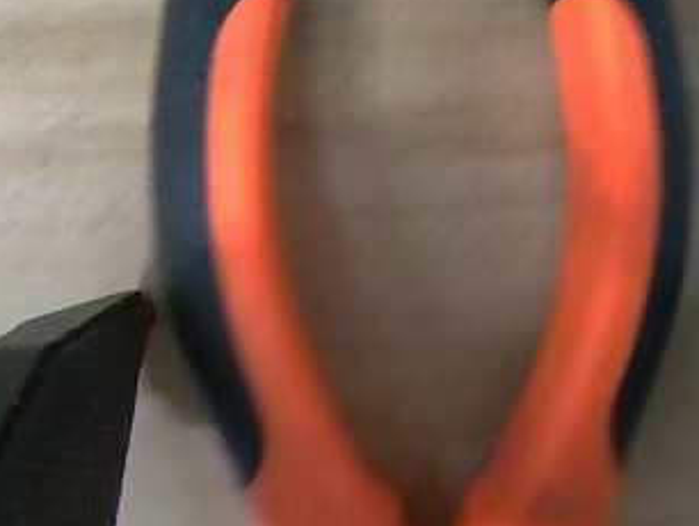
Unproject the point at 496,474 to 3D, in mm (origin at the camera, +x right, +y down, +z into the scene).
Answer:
(16, 23, 97)

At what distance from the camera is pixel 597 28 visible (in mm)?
95

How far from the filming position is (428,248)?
0.106 m

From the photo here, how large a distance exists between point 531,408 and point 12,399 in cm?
5.3

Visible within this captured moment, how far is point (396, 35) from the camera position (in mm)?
105

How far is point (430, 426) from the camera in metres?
0.107

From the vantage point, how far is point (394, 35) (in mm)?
105

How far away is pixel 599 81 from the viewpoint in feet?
0.314

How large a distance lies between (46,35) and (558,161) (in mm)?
61

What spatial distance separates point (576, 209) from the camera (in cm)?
9.9

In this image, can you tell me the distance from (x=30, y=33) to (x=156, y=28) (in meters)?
0.014

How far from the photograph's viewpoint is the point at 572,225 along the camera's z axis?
9.9 cm

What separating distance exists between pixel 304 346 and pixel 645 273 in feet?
0.120

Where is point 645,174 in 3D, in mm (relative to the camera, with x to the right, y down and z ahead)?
(31, -9, 94)
